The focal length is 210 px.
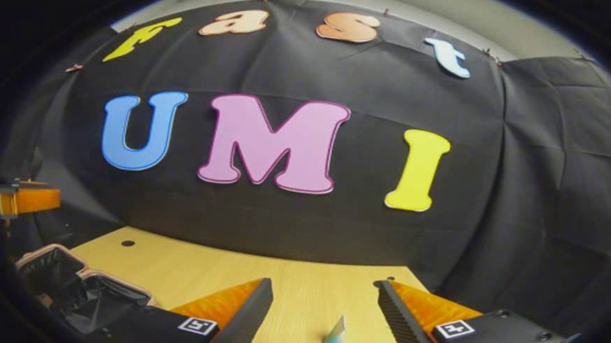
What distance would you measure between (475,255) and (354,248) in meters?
0.567

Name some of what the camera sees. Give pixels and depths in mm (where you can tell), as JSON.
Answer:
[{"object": "suitcase", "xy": [80, 288]}, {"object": "small tube", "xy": [335, 332], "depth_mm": 259}]

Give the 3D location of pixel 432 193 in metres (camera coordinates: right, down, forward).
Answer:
(0.415, 0.065, 0.603)

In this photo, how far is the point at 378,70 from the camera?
53.7cm

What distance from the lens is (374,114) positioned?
1.824 feet

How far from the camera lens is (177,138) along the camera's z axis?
530 mm

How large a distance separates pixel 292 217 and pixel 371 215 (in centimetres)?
23.7

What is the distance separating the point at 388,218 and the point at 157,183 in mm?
763

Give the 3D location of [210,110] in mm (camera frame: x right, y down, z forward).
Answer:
(-267, -209, 524)

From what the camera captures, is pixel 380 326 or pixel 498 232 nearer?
pixel 380 326

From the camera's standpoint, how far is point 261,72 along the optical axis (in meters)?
0.517

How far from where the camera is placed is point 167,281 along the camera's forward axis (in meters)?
0.389

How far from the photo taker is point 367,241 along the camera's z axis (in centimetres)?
62.5

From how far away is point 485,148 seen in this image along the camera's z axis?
582mm

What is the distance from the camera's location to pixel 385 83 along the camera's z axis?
1.782ft

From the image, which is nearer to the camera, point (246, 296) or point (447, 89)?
point (246, 296)

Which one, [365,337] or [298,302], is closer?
[365,337]

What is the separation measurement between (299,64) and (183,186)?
51.9 centimetres
